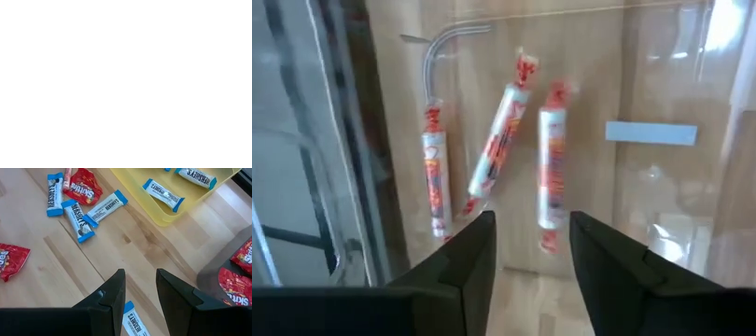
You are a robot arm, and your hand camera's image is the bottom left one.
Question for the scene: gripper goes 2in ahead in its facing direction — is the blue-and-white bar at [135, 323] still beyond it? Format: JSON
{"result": true}
